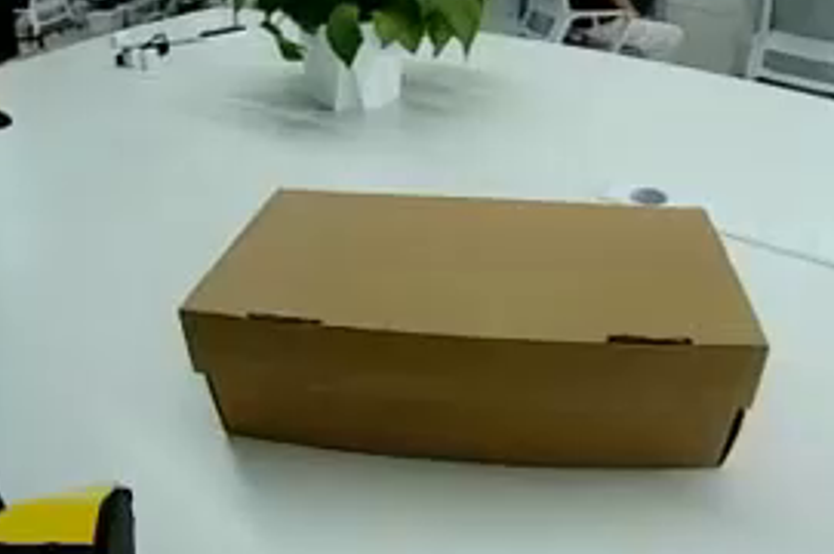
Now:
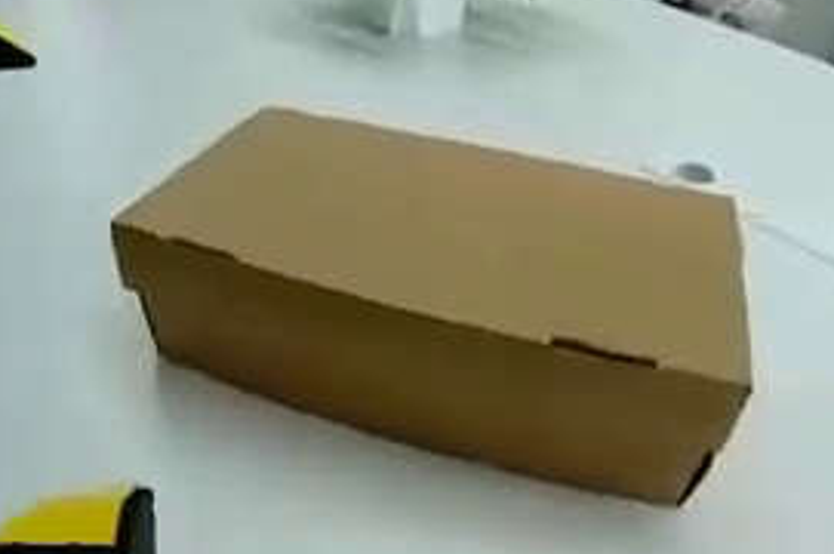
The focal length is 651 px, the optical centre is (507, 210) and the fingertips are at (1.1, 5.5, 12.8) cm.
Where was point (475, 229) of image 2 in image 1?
[506, 266]
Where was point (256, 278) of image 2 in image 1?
[338, 337]
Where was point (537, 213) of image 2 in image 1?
[551, 245]
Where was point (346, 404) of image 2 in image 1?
[407, 438]
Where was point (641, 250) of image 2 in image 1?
[645, 260]
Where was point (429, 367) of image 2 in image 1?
[495, 386]
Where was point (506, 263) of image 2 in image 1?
[542, 288]
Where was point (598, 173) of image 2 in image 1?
[581, 206]
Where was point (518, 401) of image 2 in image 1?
[574, 399]
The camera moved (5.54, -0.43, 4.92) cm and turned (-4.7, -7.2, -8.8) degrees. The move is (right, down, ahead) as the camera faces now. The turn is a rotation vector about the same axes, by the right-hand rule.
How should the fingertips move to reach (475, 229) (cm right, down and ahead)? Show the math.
Match in image 1: (506, 266)
Lens distortion: small
Without the rotation = (506, 266) rotated by (4.7, 7.2, 8.8) degrees = (583, 218)
Disparity in x = 583 − 475 = 108 px
Pixels from centre = 583 − 507 = 76 px
Depth = (focal length × move right − pixels from centre × move ahead) ÷ disparity = (651 × 5.54 − 76 × 4.92) ÷ 108 = (3606.54 − 373.92) ÷ 108 = 3232.62 ÷ 108 = 29.9 cm
Right of the camera = (x − centre x) × depth ÷ focal length = (475 − 507) × 29.9 ÷ 651 = -1.5 cm
Down from the camera = (y − centre y) × depth ÷ focal length = (229 − 210) × 29.9 ÷ 651 = 0.9 cm
Offset = (right, down, depth) − fingertips = (-1.5, 0.9, 29.9) − (1.1, 5.5, 12.8) = (-2.6, -4.6, 17.1) cm
Between the fingers? no
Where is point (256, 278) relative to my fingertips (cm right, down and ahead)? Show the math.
Match in image 1: (338, 337)
Lens distortion: small
Without the rotation = (338, 337) rotated by (4.7, 7.2, 8.8) degrees = (411, 260)
Disparity in x = 411 − 256 = 155 px
Pixels from centre = 411 − 507 = -96 px
Depth = (focal length × move right − pixels from centre × move ahead) ÷ disparity = (651 × 5.54 − (-96) × 4.92) ÷ 155 = (3606.54 − (-472.32)) ÷ 155 = 4078.86 ÷ 155 = 26.3 cm
Right of the camera ≈ -10.8 cm
Down from the camera ≈ 2.9 cm
Offset = (right, down, depth) − fingertips = (-10.8, 2.9, 26.3) − (1.1, 5.5, 12.8) = (-11.9, -2.6, 13.5) cm
Between the fingers? no
